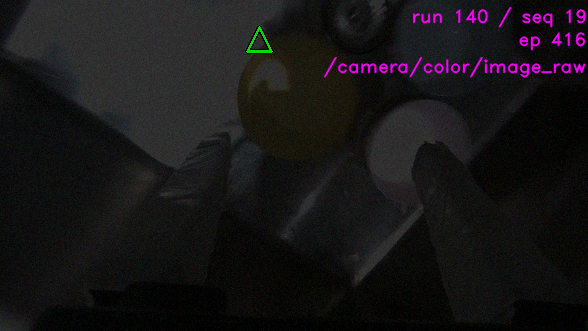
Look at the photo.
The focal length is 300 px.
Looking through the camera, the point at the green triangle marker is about 13.6 inches away.
